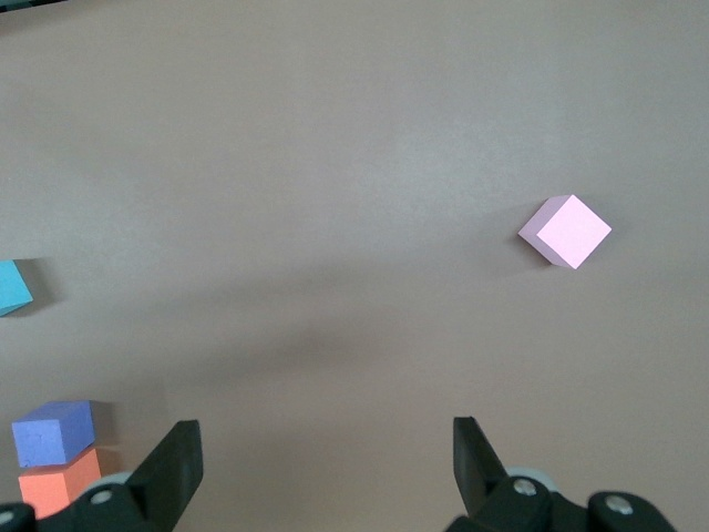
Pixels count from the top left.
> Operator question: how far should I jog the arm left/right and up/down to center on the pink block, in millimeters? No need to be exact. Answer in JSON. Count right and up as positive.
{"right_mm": 244, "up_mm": 65}
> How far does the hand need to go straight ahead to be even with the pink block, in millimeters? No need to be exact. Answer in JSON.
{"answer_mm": 315}
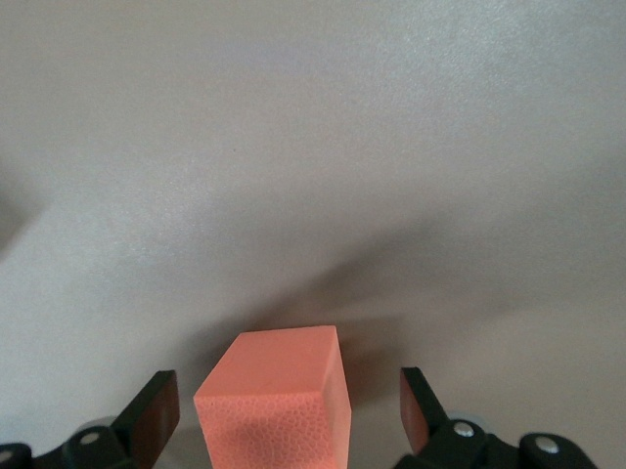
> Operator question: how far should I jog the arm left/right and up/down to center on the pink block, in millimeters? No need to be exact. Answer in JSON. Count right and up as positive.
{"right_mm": -8, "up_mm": -14}
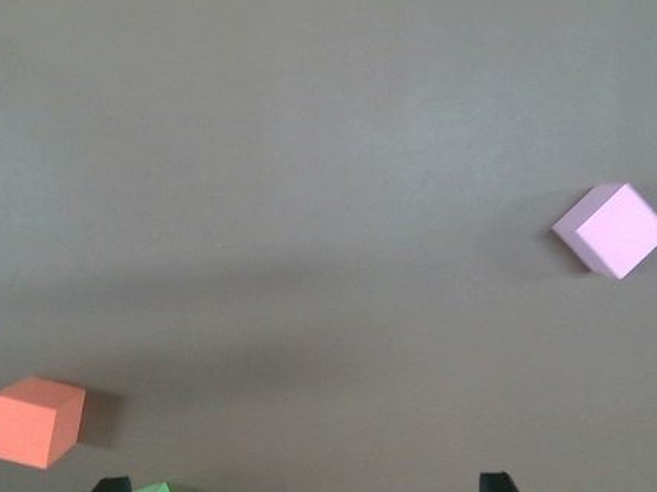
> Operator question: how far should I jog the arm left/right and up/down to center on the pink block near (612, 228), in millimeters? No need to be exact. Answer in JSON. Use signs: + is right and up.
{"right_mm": 242, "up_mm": 54}
